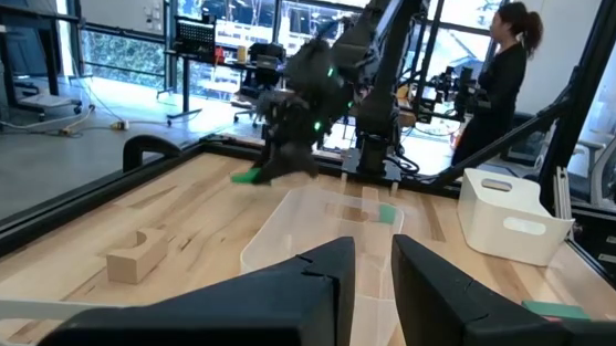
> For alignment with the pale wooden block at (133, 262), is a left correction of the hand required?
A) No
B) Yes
B) Yes
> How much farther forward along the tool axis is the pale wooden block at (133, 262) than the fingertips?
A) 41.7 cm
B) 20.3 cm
B) 20.3 cm
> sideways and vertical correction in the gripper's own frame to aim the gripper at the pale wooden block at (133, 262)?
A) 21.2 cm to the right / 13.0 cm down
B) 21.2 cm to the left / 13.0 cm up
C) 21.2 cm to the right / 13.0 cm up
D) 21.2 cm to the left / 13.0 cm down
D) 21.2 cm to the left / 13.0 cm down
